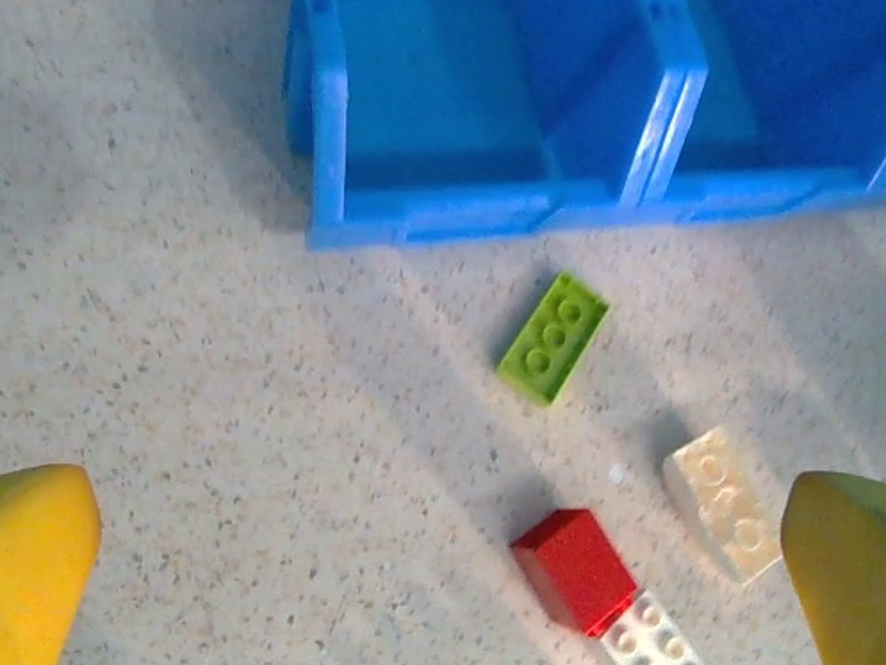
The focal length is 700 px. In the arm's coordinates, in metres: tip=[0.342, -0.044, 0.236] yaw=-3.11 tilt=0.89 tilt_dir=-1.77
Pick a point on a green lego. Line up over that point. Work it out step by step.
Green lego: pixel (560, 328)
Going straight down, the gripper lands at: (293, 525)
Offset right in the picture ≈ 0.121 m
Offset up in the picture ≈ 0.091 m
Picture right, in the arm's axes = (cos(yaw), sin(yaw)) = (cos(-3.11), sin(-3.11)) = (-1.000, -0.032)
Picture up, in the arm's axes = (-sin(yaw), cos(yaw)) = (0.032, -1.000)
Move = offset right × picture right + offset up × picture up = 0.121 × (-1.000, -0.032) + 0.091 × (0.032, -1.000) = (-0.118, -0.095) m
Target = tip + move = (0.342, -0.044) + (-0.118, -0.095) = (0.224, -0.139) m
Length of the move = √((-0.118)² + (-0.095)²) = 0.151 m
Lined up before moving (within 0.02 m)? 0.151 ≥ 0.02, so no
